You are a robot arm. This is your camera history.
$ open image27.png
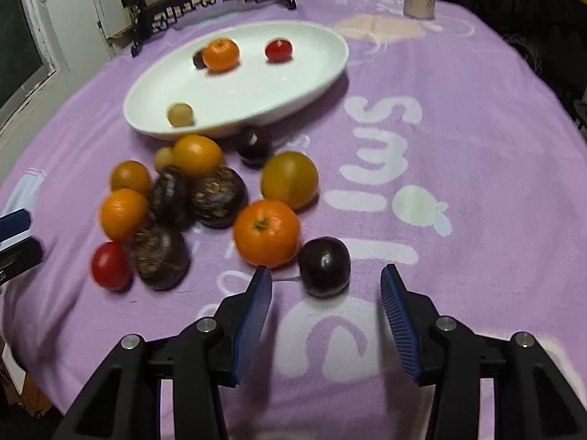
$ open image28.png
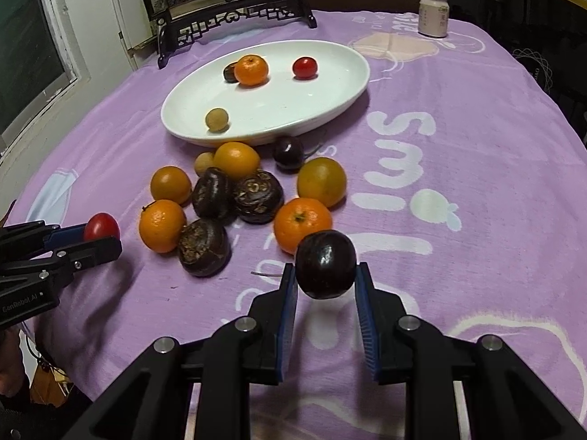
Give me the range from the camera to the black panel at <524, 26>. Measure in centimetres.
156.1 centimeters.
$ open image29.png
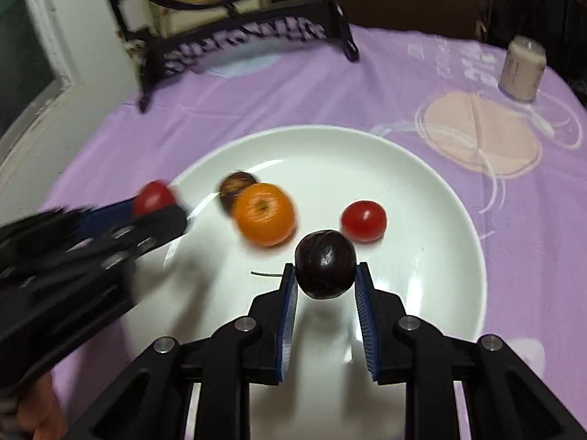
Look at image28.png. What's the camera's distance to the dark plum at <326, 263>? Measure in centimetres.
11.0 centimeters.
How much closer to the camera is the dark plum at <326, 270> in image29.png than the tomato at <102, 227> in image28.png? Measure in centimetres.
3.7 centimeters.
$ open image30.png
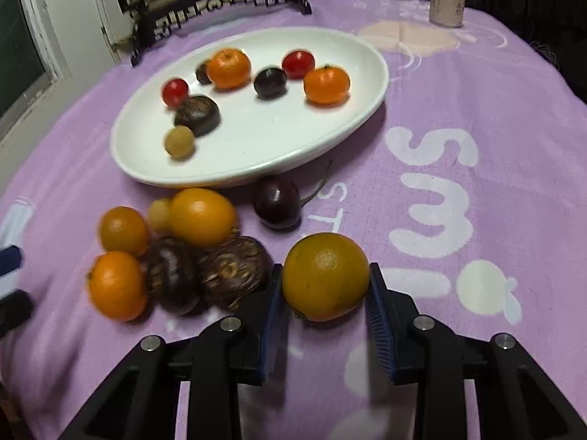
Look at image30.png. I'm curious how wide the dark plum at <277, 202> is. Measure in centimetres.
2.8 centimeters.
